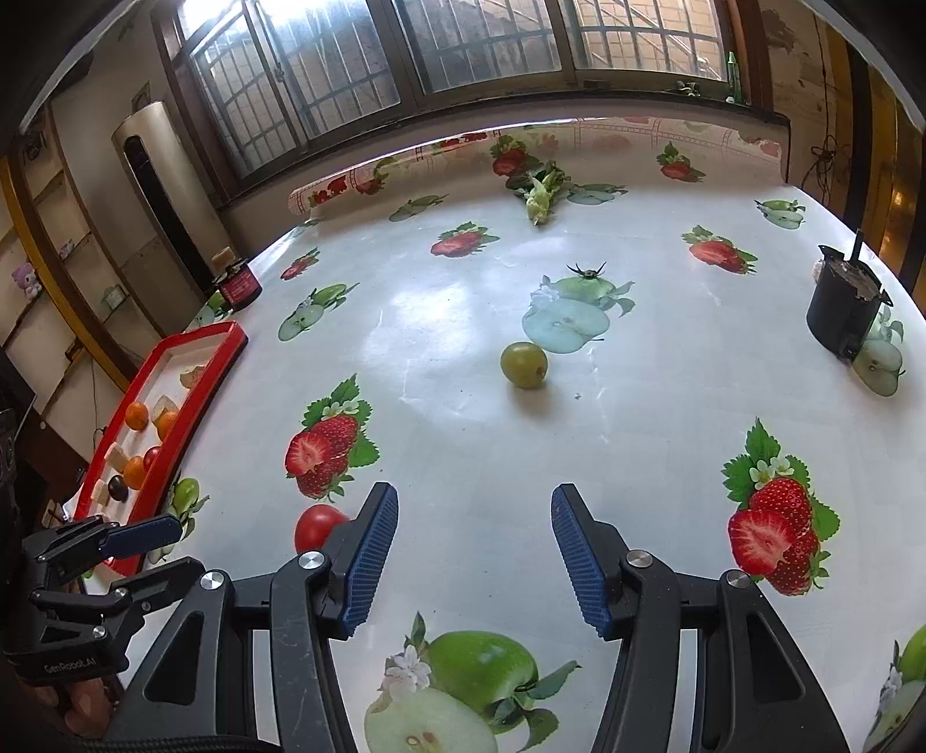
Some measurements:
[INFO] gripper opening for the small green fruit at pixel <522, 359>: 27 mm
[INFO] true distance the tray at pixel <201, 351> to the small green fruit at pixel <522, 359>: 420 mm
